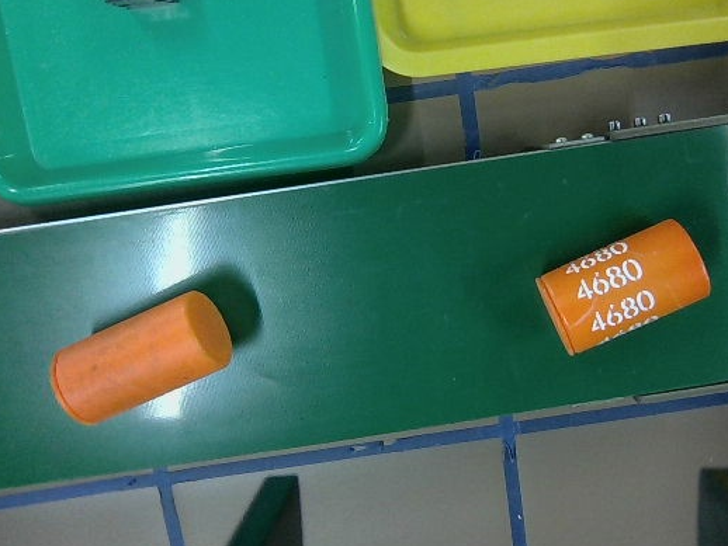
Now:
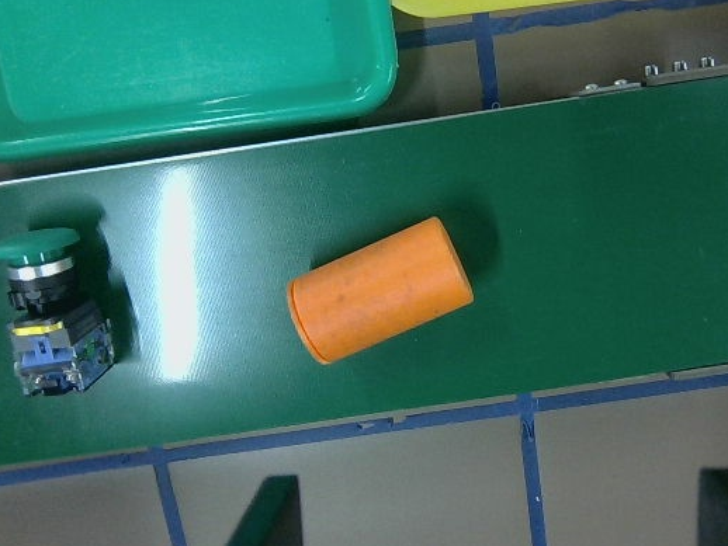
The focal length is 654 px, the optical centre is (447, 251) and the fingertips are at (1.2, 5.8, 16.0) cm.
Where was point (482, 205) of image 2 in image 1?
[464, 247]
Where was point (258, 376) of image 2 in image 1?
[259, 404]
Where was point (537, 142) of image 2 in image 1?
[513, 191]
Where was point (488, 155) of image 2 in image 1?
[469, 202]
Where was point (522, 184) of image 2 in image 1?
[499, 228]
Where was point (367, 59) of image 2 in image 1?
[360, 113]
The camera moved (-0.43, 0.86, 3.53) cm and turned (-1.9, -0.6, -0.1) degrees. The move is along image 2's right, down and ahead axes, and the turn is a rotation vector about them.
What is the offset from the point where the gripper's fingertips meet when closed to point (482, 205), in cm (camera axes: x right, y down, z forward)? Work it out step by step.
In image 1: (464, 247)
Lens distortion: small
With the camera's turn undone = (464, 247) rotated by (1.9, 0.6, 0.1) degrees = (471, 225)
Shift in y = 225 - 205 = 20 px
Pixels from centre = 225 - 251 = -26 px
Depth = (focal length · move down - pixels from centre · move ahead) / shift = (654 · 0.86 - (-26) · 3.53) / 20 = (562.44 - (-91.78)) / 20 = 654.22 / 20 = 32.7 cm
Right of the camera = (x - centre x) · depth / focal length = (482 - 447) · 32.7 / 654 = 1.8 cm
Down from the camera = (y - centre y) · depth / focal length = (205 - 251) · 32.7 / 654 = -2.3 cm
Offset = (right, down, depth) - fingertips = (1.8, -2.3, 32.7) - (1.2, 5.8, 16.0) = (0.6, -8.1, 16.7) cm
Would the fingertips close on that exact spot? no
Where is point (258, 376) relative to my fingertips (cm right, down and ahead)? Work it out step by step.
In image 1: (259, 404)
Lens distortion: small
With the camera's turn undone = (259, 404) rotated by (1.9, 0.6, 0.1) degrees = (267, 381)
Shift in x = 267 - 258 = 9 px, too small to triangulate
Estimated depth ≈ 34.7 cm
Right of the camera = (x - centre x) · depth / focal length = (258 - 447) · 34.7 / 654 = -10.0 cm
Down from the camera = (y - centre y) · depth / focal length = (376 - 251) · 34.7 / 654 = 6.6 cm
Offset = (right, down, depth) - fingertips = (-10.0, 6.6, 34.7) - (1.2, 5.8, 16.0) = (-11.2, 0.8, 18.7) cm
Would the fingertips close on that exact spot? no
